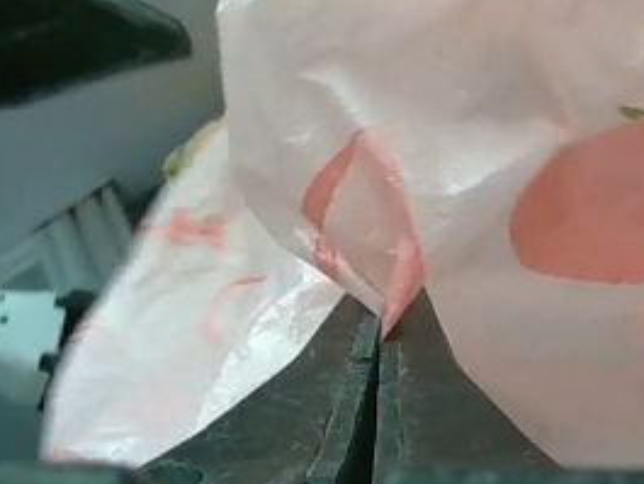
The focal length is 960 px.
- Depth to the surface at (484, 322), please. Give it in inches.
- Approximately 5.3in.
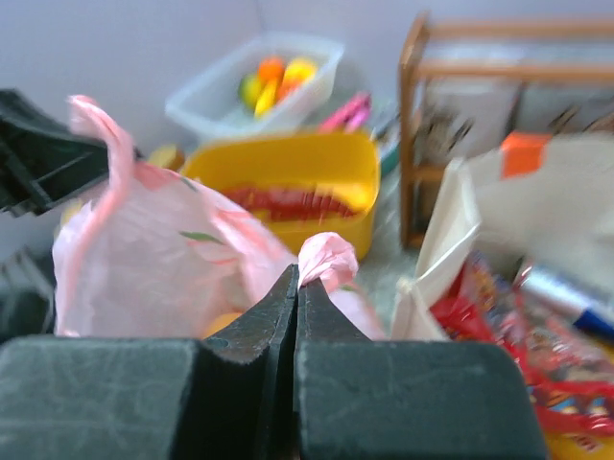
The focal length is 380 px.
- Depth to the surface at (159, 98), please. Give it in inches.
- Approximately 32.2in.
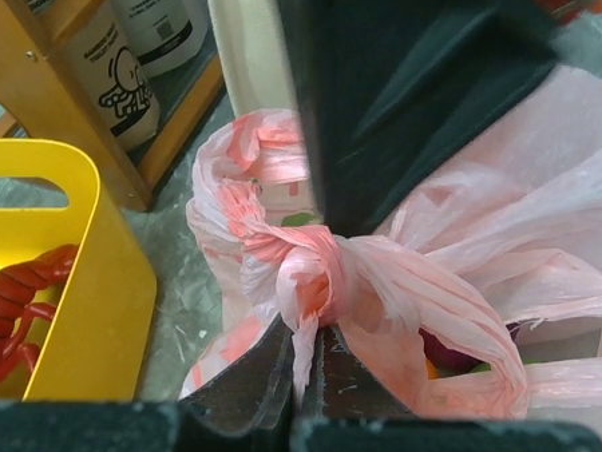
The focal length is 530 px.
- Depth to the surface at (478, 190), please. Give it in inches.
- Approximately 7.2in.
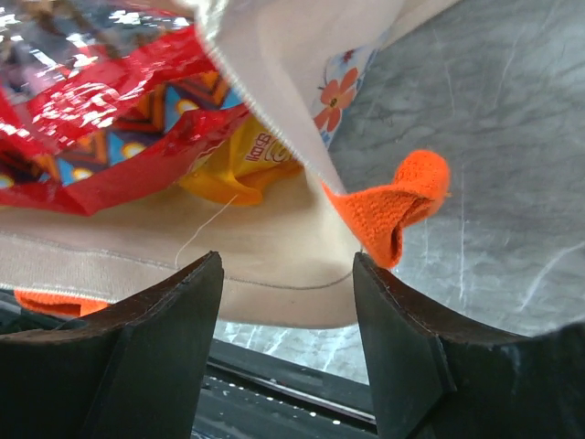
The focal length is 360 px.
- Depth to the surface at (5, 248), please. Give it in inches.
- Approximately 6.6in.
